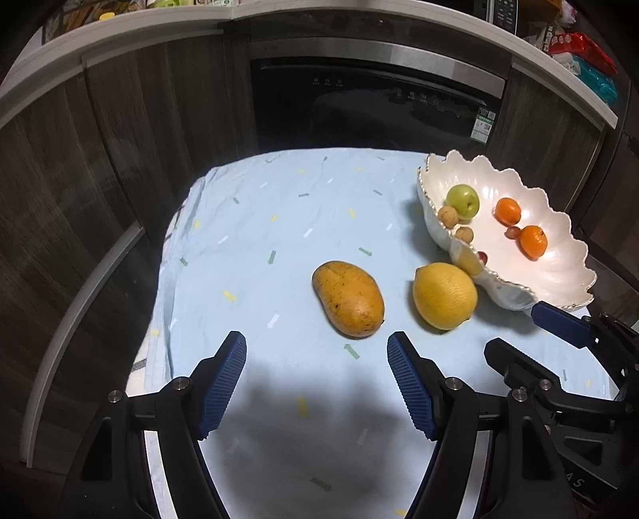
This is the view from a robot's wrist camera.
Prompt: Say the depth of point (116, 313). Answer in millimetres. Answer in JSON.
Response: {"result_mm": 355}

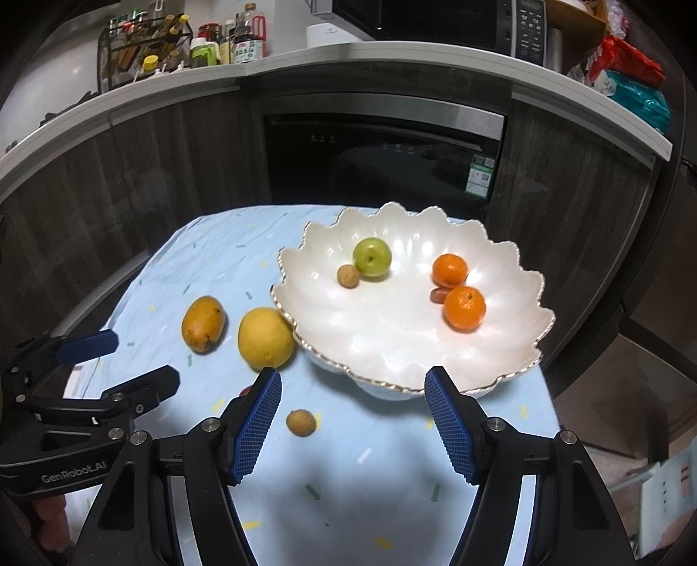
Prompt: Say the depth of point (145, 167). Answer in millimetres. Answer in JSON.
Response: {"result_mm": 399}

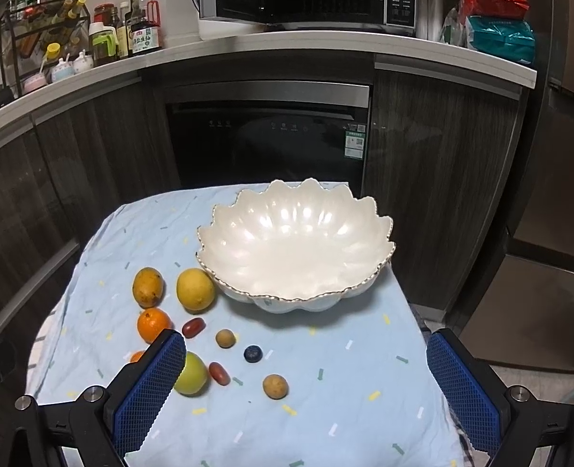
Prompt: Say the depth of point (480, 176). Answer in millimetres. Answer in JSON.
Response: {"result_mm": 547}

